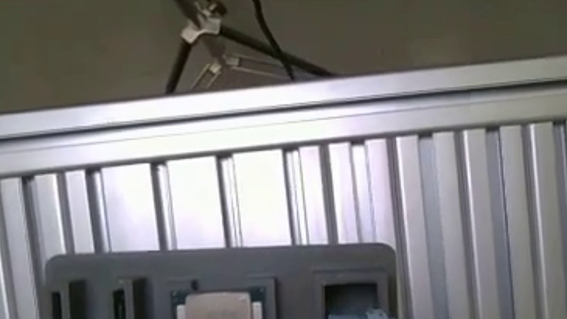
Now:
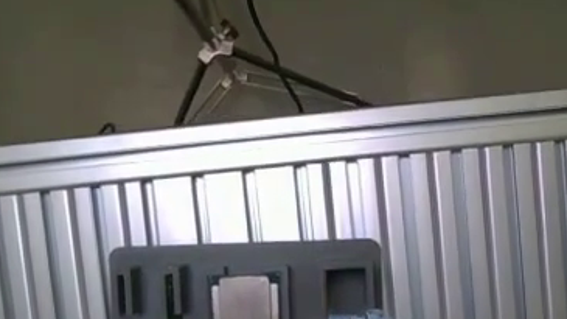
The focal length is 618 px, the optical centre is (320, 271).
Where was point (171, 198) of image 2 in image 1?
[125, 192]
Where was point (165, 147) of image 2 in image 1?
[120, 125]
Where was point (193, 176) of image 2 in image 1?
[153, 163]
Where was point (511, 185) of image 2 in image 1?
[561, 176]
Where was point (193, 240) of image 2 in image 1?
[154, 246]
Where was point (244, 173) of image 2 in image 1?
[219, 159]
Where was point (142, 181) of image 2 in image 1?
[87, 169]
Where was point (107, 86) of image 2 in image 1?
[86, 71]
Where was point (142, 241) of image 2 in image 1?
[88, 248]
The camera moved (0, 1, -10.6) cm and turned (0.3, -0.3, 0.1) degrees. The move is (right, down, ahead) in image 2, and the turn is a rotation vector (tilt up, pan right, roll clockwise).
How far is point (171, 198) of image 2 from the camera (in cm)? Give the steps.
In image 1: (125, 192)
Lens distortion: small
With the camera's turn undone = (125, 192) rotated by (-0.3, 0.3, -0.1) degrees = (129, 196)
Disparity in x = 129 - 171 = -42 px
Pixels from centre = 129 - 320 = -191 px
Depth = (focal length · move right - pixels from centre · move ahead) / disparity = (618 · 0 - (-191) · (-10.6)) / (-42) = (0 - 2024.6) / (-42) = -2024.6 / (-42) = 48.2 cm
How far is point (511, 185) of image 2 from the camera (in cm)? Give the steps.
In image 1: (561, 176)
Lens distortion: small
With the camera's turn undone = (561, 176) rotated by (-0.3, 0.3, -0.1) degrees = (564, 179)
Disparity in x = 564 - 511 = 53 px
Pixels from centre = 564 - 320 = 244 px
Depth = (focal length · move right - pixels from centre · move ahead) / disparity = (618 · 0 - 244 · (-10.6)) / 53 = (0 - (-2586.4)) / 53 = 2586.4 / 53 = 48.8 cm
